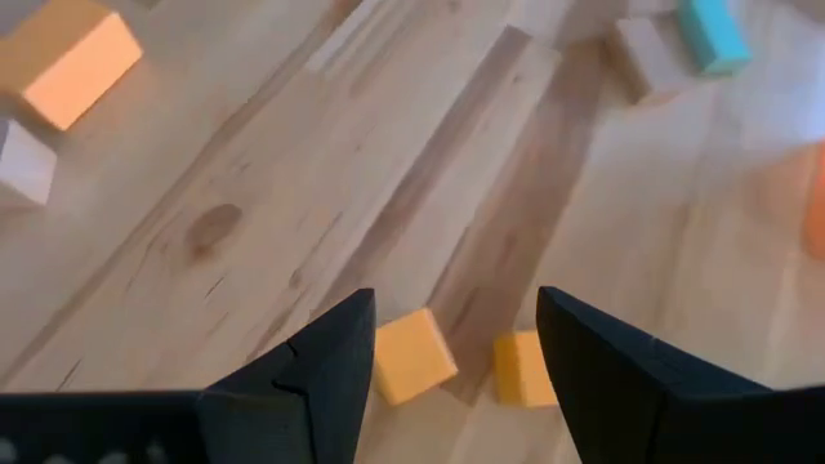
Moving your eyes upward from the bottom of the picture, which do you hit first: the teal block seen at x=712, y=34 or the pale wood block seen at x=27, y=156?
the pale wood block
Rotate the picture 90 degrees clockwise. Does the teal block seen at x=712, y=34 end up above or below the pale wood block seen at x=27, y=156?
below
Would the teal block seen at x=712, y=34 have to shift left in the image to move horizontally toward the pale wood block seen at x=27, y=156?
yes
